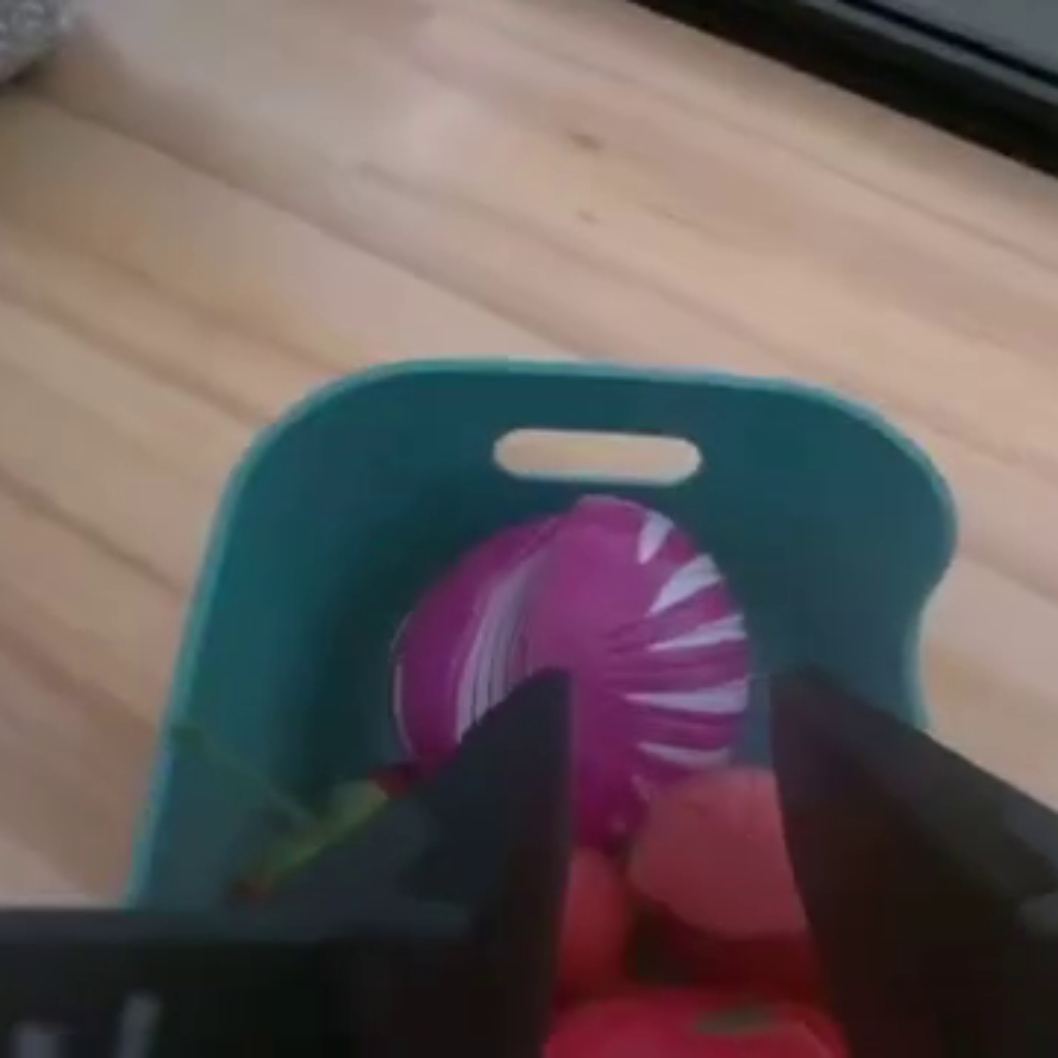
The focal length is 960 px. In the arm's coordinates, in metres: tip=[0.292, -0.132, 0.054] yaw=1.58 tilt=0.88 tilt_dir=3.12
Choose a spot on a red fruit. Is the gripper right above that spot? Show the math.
Red fruit: at (598, 915)
Spot straight below the gripper: (661, 768)
Gap right in the picture ≈ -0.009 m
Gap up in the picture ≈ -0.019 m
Picture right, in the arm's axes = (cos(yaw), sin(yaw)) = (cos(1.58), sin(1.58)) = (-0.009, 1.000)
Picture up, in the arm's axes = (-sin(yaw), cos(yaw)) = (-1.000, -0.009)
Move = gap right × picture right + gap up × picture up = -0.009 × (-0.009, 1.000) + (-0.019) × (-1.000, -0.009) = (0.019, -0.009) m
Target = tip + move = (0.292, -0.132) + (0.019, -0.009) = (0.311, -0.141) m
Distance to move = √(0.019² + (-0.009)²) = 0.021 m
Lined up (within 0.02 m)? 0.021 ≥ 0.02, so no
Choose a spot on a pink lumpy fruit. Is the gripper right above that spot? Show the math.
Pink lumpy fruit: at (592, 598)
Spot straight below the gripper: (661, 768)
Gap right in the picture ≈ -0.010 m
Gap up in the picture ≈ 0.024 m
Picture right, in the arm's axes = (cos(yaw), sin(yaw)) = (cos(1.58), sin(1.58)) = (-0.009, 1.000)
Picture up, in the arm's axes = (-sin(yaw), cos(yaw)) = (-1.000, -0.009)
Move = gap right × picture right + gap up × picture up = -0.010 × (-0.009, 1.000) + 0.024 × (-1.000, -0.009) = (-0.024, -0.010) m
Target = tip + move = (0.292, -0.132) + (-0.024, -0.010) = (0.268, -0.142) m
Distance to move = √((-0.024)² + (-0.010)²) = 0.026 m
Lined up (within 0.02 m)? 0.026 ≥ 0.02, so no
